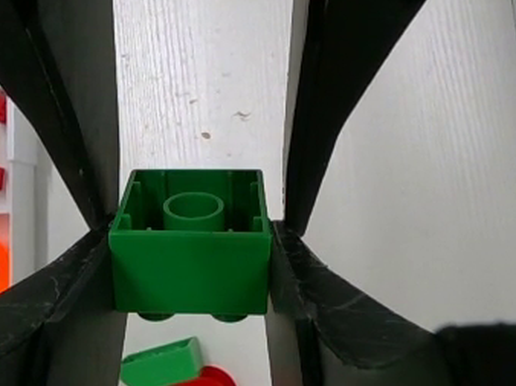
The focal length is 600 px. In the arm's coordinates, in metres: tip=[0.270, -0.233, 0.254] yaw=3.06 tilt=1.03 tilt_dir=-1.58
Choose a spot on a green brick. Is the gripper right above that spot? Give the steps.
Green brick: pixel (153, 369)
Spot straight below the gripper: (193, 230)
Offset right in the picture ~ -0.060 m
Offset up in the picture ~ -0.076 m
Picture right, in the arm's axes = (cos(yaw), sin(yaw)) = (cos(3.06), sin(3.06)) = (-0.997, 0.082)
Picture up, in the arm's axes = (-sin(yaw), cos(yaw)) = (-0.082, -0.997)
Move = offset right * picture right + offset up * picture up = -0.060 * (-0.997, 0.082) + (-0.076) * (-0.082, -0.997) = (0.066, 0.071) m
New position = tip + move = (0.270, -0.233) + (0.066, 0.071) = (0.336, -0.162) m
Distance to move = sqrt(0.066**2 + 0.071**2) = 0.097 m
Lined up (within 0.02 m)? 0.097 >= 0.02, so no
